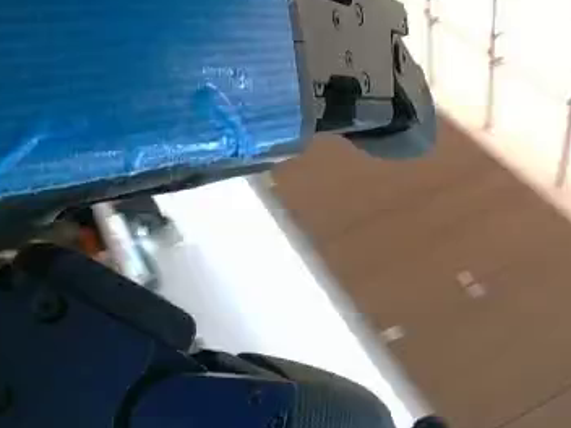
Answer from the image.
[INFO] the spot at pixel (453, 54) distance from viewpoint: 134in.
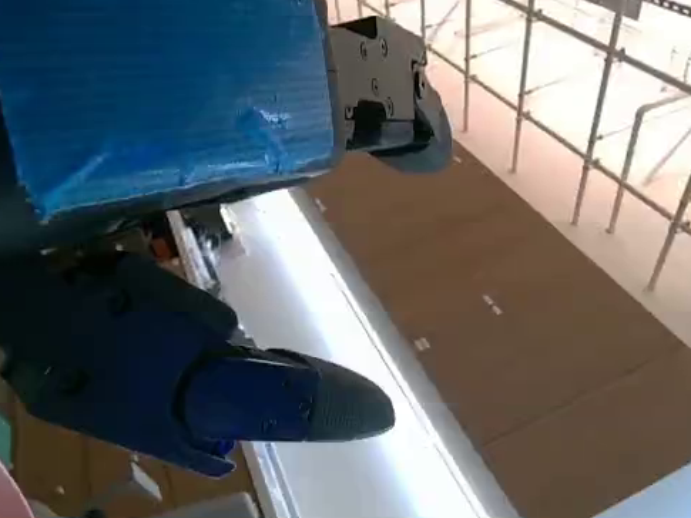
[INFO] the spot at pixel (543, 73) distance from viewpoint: 119in.
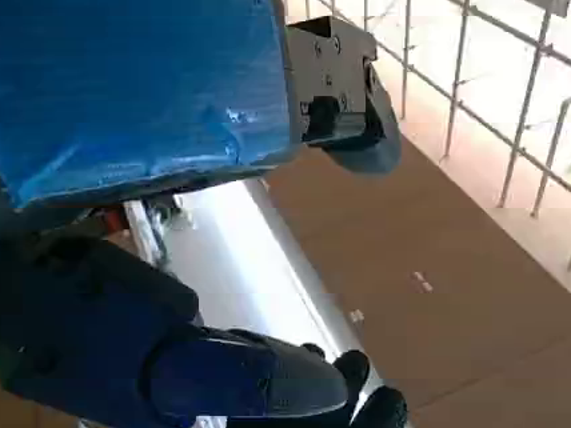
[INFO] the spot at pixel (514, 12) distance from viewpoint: 108in.
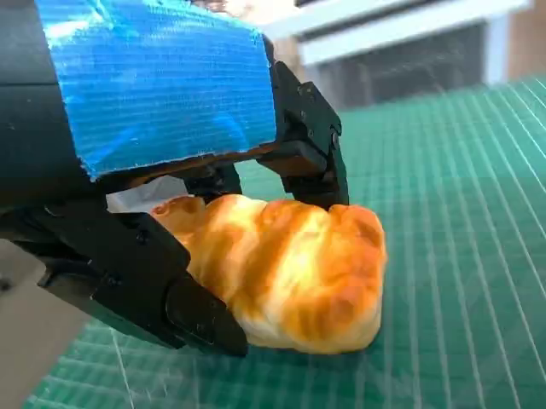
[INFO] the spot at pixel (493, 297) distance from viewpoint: 5in.
